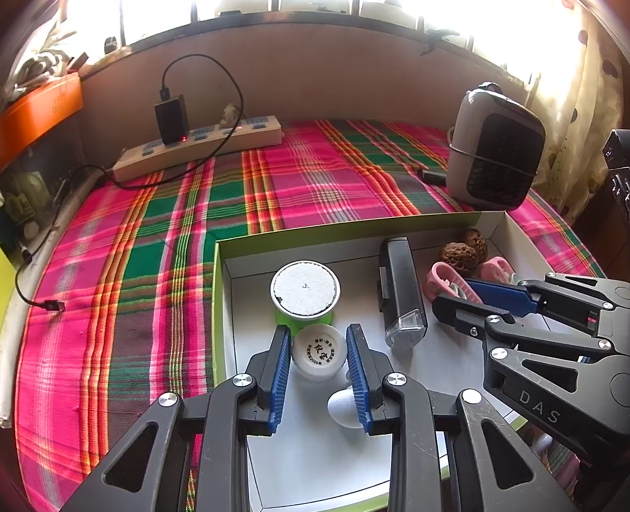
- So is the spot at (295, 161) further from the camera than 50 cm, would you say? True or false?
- false
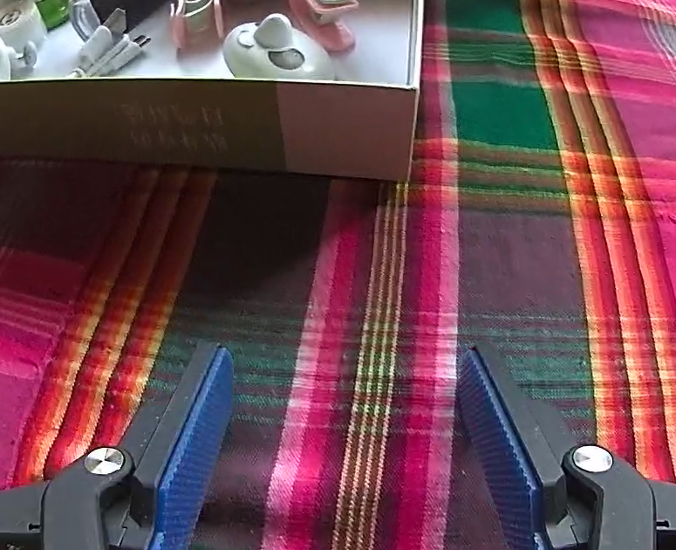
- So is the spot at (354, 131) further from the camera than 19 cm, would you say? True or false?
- false
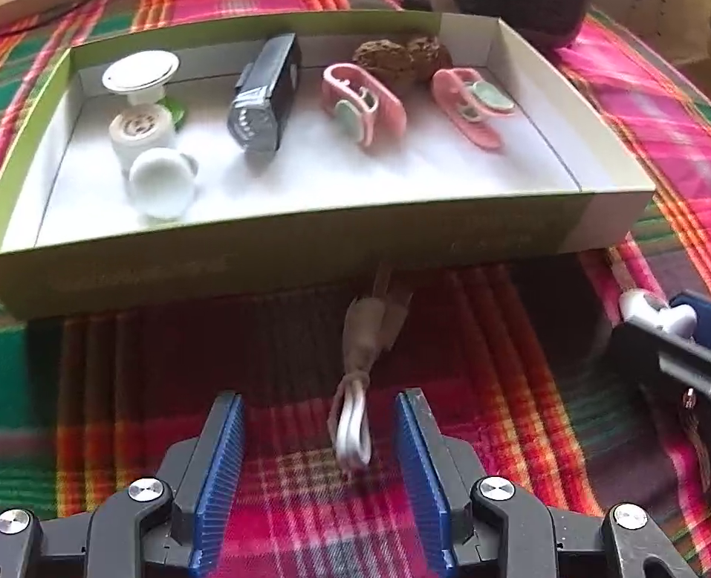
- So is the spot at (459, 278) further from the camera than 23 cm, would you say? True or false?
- false
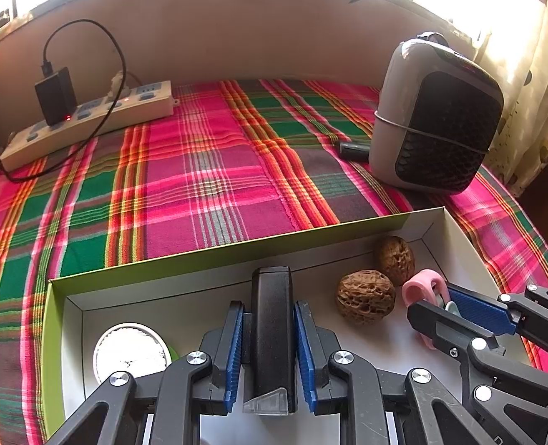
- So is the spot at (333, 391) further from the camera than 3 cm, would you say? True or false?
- true
